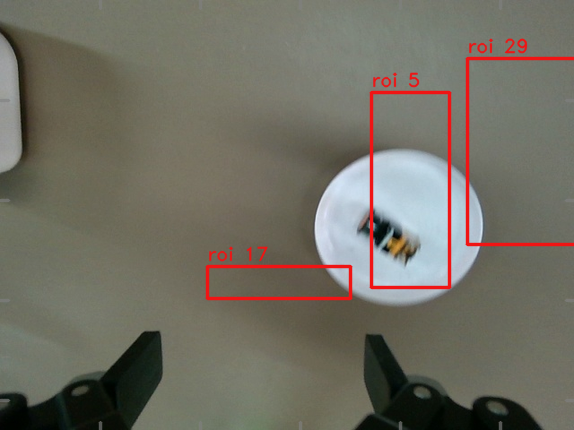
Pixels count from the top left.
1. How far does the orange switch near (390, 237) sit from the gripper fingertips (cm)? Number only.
25.8
